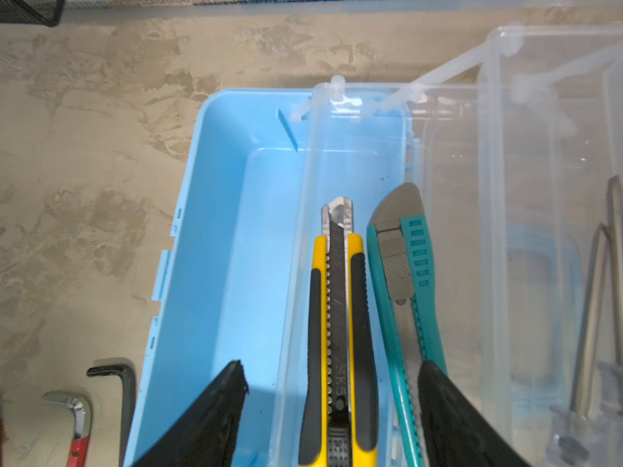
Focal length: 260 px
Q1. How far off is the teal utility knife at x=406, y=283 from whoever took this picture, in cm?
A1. 13.3 centimeters

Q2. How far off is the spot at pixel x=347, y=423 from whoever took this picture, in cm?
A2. 10.6 centimeters

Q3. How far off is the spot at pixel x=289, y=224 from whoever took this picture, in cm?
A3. 24.9 centimeters

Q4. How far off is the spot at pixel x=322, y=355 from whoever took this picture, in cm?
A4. 11.5 centimeters

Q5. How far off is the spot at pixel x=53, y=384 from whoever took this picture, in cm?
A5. 27.5 centimeters

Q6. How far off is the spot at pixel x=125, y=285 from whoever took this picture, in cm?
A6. 27.9 centimeters

